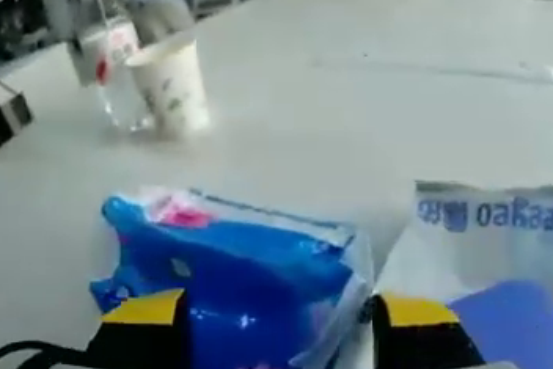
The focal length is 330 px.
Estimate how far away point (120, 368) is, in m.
0.059
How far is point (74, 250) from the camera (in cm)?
19.7
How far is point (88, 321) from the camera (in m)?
0.147
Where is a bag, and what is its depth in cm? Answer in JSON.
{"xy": [277, 281], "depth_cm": 12.2}
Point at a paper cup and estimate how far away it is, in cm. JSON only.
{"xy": [165, 69], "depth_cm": 26.2}
